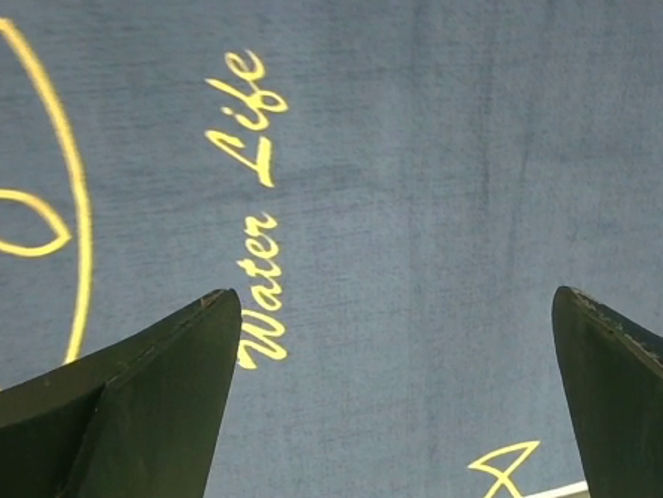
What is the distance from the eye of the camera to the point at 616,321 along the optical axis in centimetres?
11.2

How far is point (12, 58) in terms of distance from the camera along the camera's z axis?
227mm

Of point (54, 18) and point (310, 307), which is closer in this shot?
point (54, 18)

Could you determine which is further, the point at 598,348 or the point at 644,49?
the point at 644,49

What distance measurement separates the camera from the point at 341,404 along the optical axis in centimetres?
32.8

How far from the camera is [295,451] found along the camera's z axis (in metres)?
0.33

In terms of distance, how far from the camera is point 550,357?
0.34 meters

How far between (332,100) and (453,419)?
0.672ft

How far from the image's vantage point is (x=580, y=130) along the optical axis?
28.4 centimetres

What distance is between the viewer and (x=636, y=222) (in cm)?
31.5

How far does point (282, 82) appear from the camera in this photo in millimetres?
249

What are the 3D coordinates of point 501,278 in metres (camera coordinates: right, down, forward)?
(0.093, 0.016, 0.312)

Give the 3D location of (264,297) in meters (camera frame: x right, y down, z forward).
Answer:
(-0.032, 0.024, 0.292)

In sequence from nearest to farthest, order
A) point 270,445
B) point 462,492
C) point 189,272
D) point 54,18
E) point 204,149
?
point 54,18 → point 204,149 → point 189,272 → point 270,445 → point 462,492

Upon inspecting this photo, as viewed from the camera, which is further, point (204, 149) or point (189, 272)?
point (189, 272)

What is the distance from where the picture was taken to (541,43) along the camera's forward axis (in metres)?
0.26

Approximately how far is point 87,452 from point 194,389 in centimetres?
3.9

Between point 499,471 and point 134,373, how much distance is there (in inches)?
13.26

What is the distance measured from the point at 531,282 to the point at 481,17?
0.15 metres

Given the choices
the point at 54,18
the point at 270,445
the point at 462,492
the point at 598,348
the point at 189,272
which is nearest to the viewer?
the point at 598,348

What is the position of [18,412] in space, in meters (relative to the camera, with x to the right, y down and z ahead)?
(-0.040, 0.021, 0.079)

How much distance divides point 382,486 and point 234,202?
0.668ft

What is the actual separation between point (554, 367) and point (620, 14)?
206mm
